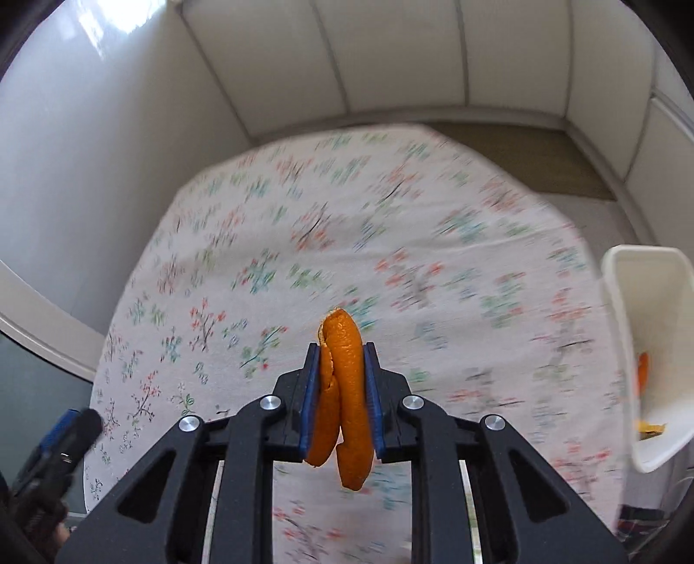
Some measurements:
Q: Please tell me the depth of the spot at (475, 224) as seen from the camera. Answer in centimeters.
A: Around 22.0cm
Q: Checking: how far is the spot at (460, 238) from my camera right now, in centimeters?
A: Around 21.6cm
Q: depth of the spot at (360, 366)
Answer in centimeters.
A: Around 10.3cm
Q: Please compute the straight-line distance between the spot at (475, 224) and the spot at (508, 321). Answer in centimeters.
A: Around 9.7cm
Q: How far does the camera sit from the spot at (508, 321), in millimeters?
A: Around 170mm
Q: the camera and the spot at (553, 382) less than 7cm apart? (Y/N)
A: N
